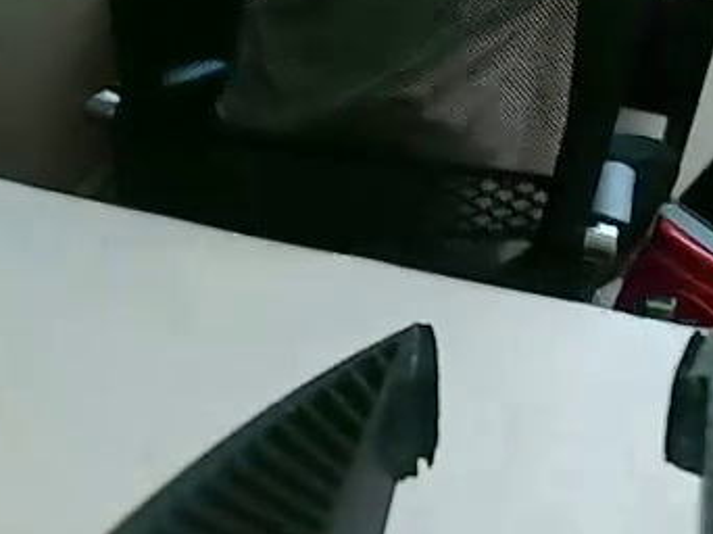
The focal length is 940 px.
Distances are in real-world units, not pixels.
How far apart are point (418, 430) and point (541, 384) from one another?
350 mm

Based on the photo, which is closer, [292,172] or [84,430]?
[84,430]

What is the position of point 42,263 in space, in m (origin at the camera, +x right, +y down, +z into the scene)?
(-0.155, -0.003, 0.500)

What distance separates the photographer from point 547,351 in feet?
1.628

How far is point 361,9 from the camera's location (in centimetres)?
83.9

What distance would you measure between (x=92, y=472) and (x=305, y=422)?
0.970 ft

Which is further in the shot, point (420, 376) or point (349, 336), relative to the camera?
point (349, 336)

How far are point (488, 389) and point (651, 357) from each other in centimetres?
10.8

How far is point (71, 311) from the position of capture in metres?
0.470

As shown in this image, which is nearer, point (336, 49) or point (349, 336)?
point (349, 336)

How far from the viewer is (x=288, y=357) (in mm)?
463

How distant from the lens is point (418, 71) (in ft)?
2.804

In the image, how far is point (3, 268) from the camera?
1.612 ft

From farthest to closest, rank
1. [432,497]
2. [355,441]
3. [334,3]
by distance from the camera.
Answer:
1. [334,3]
2. [432,497]
3. [355,441]

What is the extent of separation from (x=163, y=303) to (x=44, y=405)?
8.6 cm

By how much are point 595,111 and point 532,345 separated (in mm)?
386

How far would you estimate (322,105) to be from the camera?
2.955 ft

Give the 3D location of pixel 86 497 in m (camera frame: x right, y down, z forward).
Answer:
(-0.099, 0.086, 0.378)

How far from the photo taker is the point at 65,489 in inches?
15.01

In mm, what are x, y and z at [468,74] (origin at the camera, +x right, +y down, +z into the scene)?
(101, -177, 850)

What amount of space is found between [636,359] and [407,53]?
17.28 inches

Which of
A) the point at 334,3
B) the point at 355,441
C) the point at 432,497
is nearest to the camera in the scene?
the point at 355,441

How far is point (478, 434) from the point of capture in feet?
1.419
